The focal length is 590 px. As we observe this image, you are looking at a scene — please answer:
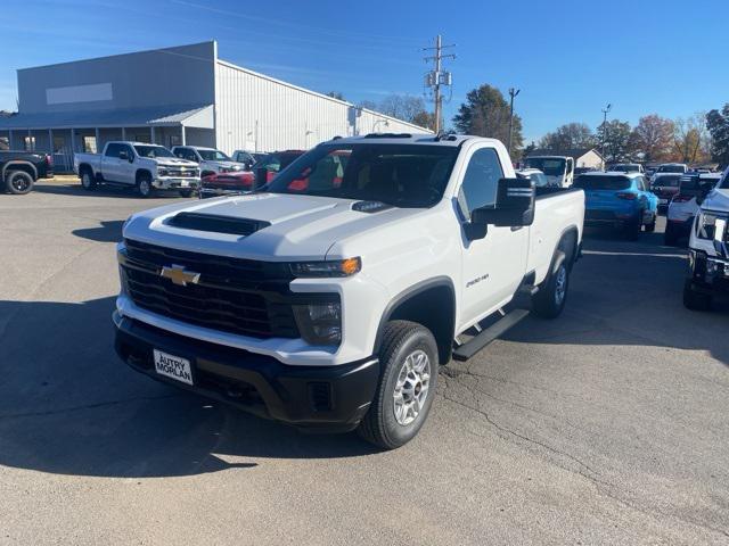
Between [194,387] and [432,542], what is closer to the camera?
[432,542]

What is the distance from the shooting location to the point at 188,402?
14.5 feet

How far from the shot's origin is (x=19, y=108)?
1816 inches

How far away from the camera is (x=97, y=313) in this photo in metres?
6.53

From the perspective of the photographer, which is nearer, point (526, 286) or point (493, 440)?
point (493, 440)

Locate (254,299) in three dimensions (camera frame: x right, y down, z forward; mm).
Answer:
(-605, 147, 3223)

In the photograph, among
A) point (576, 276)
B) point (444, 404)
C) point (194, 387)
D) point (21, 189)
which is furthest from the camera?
point (21, 189)

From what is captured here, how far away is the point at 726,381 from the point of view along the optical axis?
16.9 ft

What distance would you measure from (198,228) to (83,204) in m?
16.0

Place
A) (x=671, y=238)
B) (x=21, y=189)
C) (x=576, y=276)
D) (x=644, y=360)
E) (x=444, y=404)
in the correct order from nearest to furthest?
(x=444, y=404)
(x=644, y=360)
(x=576, y=276)
(x=671, y=238)
(x=21, y=189)

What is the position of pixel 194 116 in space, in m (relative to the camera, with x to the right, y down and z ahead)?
(-9.47, -8.71, 32.56)

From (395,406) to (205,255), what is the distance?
58.6 inches

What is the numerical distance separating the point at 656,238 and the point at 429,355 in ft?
45.4

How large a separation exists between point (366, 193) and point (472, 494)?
7.68 ft

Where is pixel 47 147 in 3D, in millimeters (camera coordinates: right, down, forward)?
(-23525, -9334, 43406)

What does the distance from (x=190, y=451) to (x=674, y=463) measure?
3.09 m

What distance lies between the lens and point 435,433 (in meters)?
4.05

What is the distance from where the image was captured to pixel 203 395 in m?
3.46

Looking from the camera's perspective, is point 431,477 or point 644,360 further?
point 644,360

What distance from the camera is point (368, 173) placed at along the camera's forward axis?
4770mm

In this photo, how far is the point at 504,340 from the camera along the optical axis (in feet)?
20.0

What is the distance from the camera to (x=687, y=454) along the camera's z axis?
3859 mm

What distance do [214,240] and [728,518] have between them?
10.5ft
